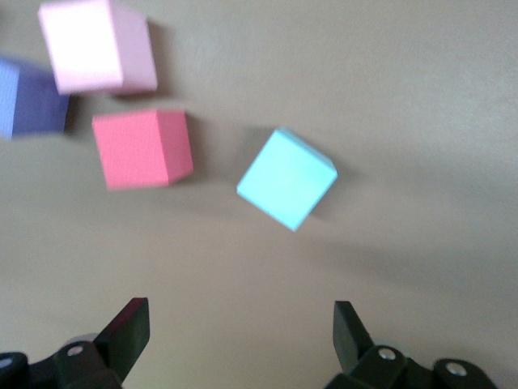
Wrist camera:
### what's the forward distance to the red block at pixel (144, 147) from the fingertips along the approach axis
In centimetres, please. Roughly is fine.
10 centimetres

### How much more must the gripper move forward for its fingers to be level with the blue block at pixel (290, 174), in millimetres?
89 millimetres

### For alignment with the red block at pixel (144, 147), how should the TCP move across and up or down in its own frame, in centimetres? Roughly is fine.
Left: 9 centimetres, up: 9 centimetres

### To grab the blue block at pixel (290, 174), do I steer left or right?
Right

